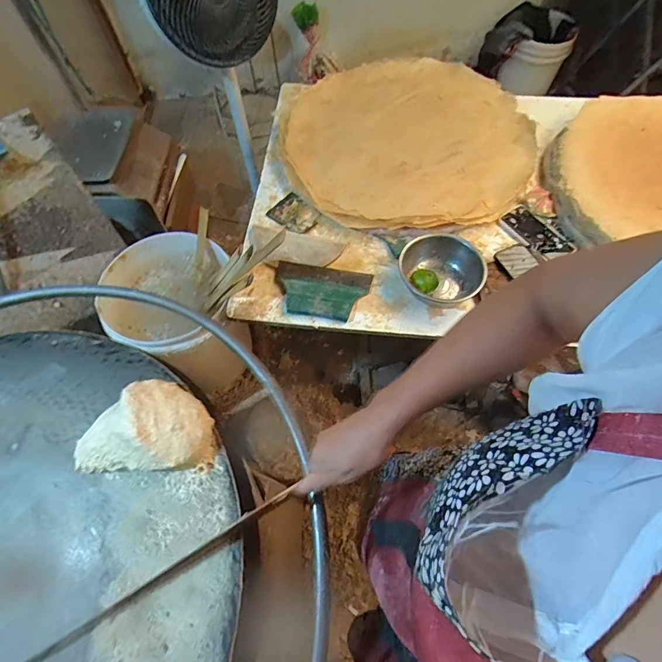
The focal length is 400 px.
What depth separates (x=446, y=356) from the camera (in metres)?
0.414

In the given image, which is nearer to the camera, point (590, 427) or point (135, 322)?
point (590, 427)

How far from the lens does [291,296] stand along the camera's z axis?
809mm

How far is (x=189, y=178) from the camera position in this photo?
1.438m

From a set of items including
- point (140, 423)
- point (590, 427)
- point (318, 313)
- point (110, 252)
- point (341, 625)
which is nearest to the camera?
point (590, 427)

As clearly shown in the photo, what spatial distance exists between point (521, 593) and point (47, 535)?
19.73 inches

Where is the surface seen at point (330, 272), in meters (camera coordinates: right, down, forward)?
(-0.001, -0.123, 0.852)

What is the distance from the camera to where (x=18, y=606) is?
43.1 centimetres

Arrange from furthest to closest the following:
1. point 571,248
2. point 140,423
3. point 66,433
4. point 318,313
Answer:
point 571,248, point 318,313, point 66,433, point 140,423

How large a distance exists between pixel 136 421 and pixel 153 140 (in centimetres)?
111.1

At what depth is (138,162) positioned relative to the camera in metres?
1.220

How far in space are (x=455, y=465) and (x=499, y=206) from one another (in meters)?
0.789

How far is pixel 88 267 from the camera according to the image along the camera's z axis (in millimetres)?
930

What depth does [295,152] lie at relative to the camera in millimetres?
981

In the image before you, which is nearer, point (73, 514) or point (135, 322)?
point (73, 514)

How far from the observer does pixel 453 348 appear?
411 millimetres

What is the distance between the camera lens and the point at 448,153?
3.245 ft

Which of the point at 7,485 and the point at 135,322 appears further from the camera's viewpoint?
the point at 135,322

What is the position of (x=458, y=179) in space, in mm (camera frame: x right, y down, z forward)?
(298, -356, 946)

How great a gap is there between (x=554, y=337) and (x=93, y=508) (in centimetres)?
54.0

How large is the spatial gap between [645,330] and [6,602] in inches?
25.12

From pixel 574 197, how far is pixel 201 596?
3.250 feet

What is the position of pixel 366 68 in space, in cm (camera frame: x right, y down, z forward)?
(10.0, -74.5, 114.4)
